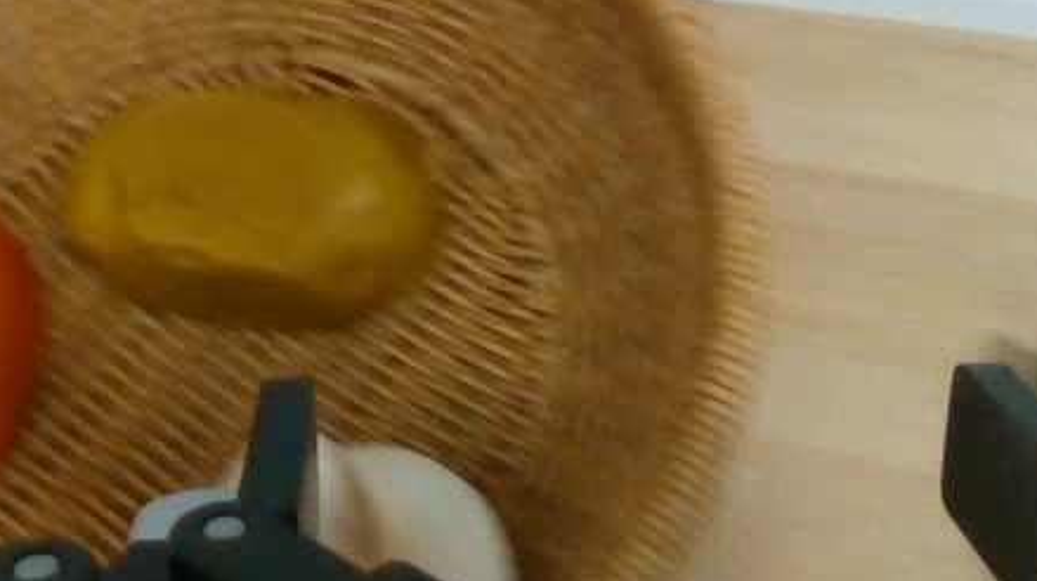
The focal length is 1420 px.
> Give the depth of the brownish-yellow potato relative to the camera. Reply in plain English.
I'd say 12.5 inches.
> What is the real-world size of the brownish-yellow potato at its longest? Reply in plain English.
3.3 inches or so.
